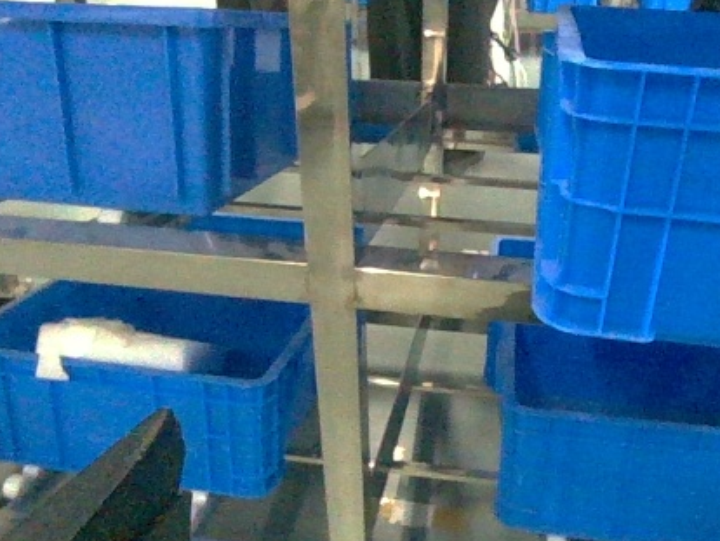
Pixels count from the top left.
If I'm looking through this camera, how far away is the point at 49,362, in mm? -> 869
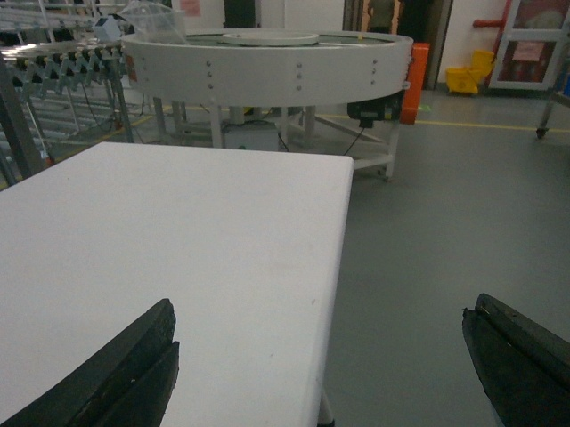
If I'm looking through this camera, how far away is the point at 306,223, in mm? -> 458
